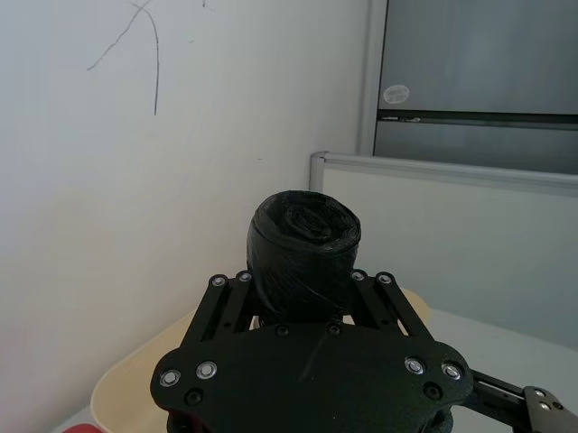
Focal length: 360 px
Q: From the surface at column 45, row 165, how far is the surface at column 475, row 235? Measure in mm. Return JSON.
A: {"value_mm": 656}
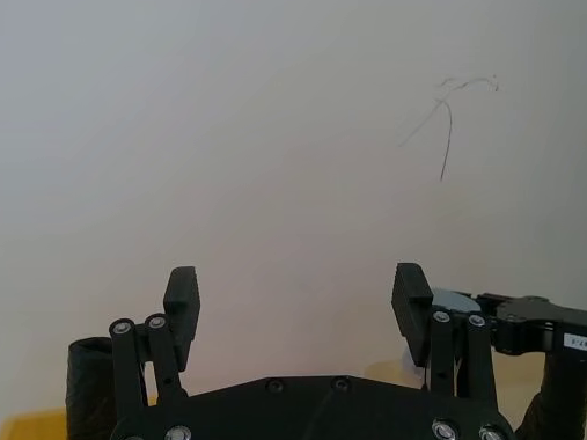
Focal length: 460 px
Q: From the surface at column 439, row 77, how far is the surface at column 158, row 212? Measure in mm. Return JSON.
A: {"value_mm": 410}
